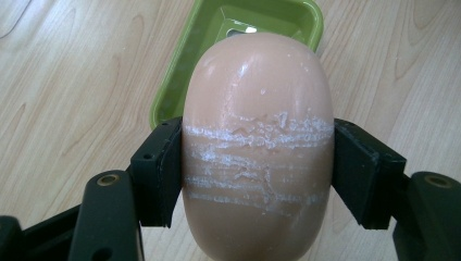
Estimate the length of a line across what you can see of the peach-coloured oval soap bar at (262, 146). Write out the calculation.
Real size ≈ 5.1 cm
Edge pixels: (183, 146), (333, 146)
Apparent size = 333 − 183 = 150 px
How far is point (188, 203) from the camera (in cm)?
8.1
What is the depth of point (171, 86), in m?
0.170
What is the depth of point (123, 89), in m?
0.205
